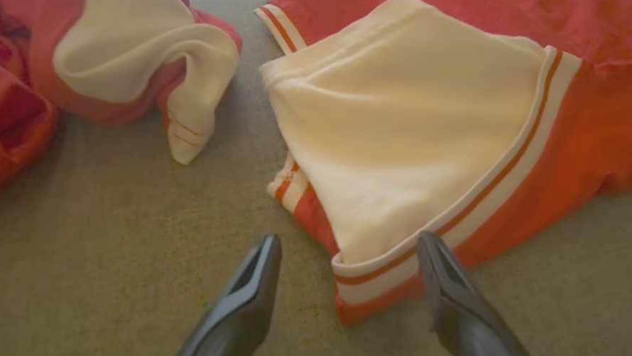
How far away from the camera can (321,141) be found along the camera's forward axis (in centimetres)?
14.8

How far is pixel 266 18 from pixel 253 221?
13.4 centimetres

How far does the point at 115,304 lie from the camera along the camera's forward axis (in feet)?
0.40

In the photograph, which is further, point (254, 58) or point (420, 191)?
point (254, 58)

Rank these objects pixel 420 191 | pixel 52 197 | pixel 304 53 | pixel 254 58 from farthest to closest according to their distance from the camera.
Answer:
pixel 254 58 > pixel 304 53 > pixel 52 197 > pixel 420 191

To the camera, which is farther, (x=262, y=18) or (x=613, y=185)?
(x=262, y=18)

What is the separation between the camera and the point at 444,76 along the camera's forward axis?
0.15m

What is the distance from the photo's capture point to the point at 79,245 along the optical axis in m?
0.13

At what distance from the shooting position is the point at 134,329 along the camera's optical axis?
116 millimetres

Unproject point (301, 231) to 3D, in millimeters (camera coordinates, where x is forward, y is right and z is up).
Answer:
(138, -5, -21)

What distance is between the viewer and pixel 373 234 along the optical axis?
113mm

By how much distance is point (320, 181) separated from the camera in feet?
0.43

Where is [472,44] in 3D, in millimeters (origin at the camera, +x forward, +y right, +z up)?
(151, 68, 58)

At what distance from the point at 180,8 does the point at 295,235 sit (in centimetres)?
10.4

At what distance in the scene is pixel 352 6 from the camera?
21.5 centimetres

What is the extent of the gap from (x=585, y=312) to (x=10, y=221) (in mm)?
226

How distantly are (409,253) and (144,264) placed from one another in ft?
0.31

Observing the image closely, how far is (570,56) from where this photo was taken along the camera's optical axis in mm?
155

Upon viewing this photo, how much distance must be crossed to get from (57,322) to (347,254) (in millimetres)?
100

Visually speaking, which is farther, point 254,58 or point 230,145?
point 254,58

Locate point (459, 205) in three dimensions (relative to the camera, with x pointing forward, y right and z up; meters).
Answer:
(0.120, 0.051, -0.010)

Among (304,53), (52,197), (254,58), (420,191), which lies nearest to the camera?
(420,191)

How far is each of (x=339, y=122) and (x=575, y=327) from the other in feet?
0.41
